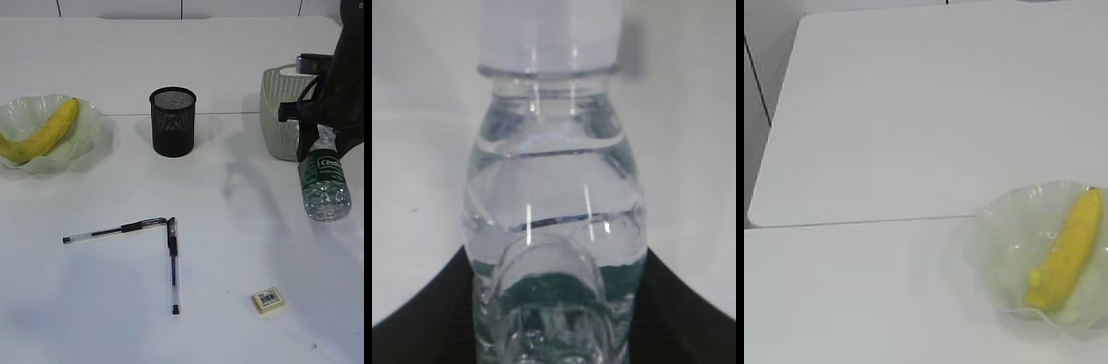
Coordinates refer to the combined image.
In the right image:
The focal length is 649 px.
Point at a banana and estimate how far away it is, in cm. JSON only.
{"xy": [1064, 249], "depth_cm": 70.1}
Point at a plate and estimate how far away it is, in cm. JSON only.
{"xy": [1005, 259], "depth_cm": 73.8}
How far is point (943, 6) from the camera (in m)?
1.228
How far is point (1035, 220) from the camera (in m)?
0.764
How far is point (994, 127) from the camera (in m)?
0.945
